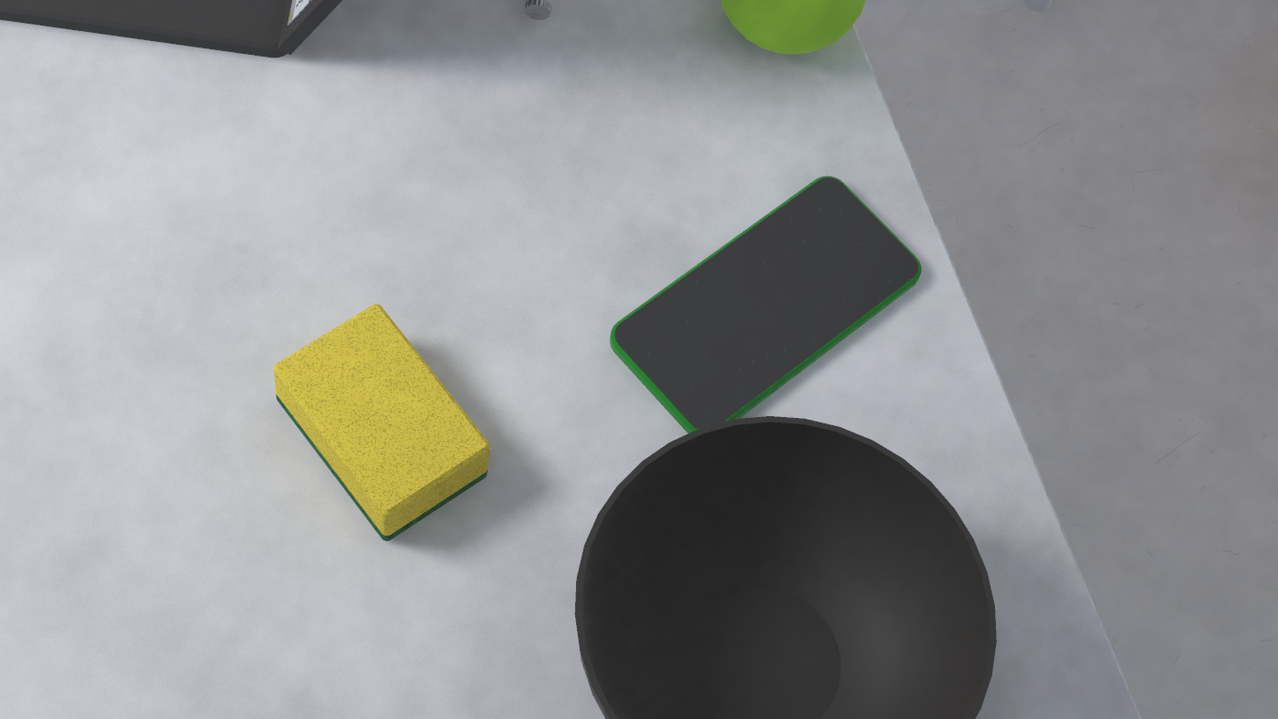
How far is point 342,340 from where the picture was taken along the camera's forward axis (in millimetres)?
1055

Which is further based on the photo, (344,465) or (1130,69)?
(1130,69)

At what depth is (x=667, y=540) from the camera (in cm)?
104.2

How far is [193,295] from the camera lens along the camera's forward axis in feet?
3.597

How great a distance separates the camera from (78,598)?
1.022 m

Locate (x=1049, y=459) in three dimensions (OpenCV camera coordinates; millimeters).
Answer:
(377, 92, 2028)

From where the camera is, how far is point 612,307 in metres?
1.119

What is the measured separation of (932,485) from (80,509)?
15.69 inches

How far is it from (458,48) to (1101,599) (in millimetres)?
1018

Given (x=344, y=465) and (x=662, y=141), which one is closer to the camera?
(x=344, y=465)

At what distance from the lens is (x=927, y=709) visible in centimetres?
100.9

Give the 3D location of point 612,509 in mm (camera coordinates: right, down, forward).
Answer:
(-12, 67, 993)

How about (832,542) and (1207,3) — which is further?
(1207,3)

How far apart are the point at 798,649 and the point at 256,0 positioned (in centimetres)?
44.3

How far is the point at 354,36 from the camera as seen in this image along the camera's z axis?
1.173m

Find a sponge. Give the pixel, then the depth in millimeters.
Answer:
(382, 422), 1038 millimeters

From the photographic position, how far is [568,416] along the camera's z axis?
3.576ft

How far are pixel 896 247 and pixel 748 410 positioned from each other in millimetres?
123
